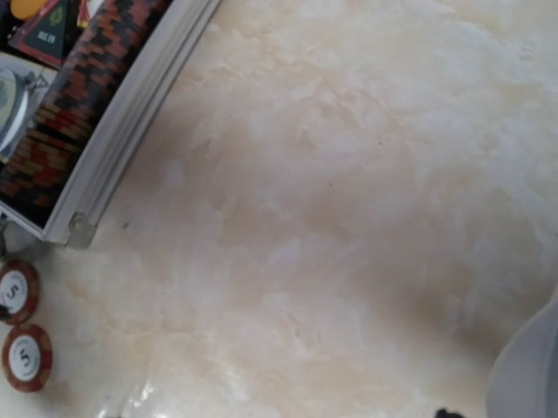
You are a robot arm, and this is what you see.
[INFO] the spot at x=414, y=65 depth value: 21cm
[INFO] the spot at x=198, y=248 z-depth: 22cm
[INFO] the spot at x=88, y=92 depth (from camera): 22cm
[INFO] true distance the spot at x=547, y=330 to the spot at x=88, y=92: 23cm
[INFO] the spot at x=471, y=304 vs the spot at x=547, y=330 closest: the spot at x=547, y=330
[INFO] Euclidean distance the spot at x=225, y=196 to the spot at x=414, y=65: 11cm
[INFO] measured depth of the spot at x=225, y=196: 22cm
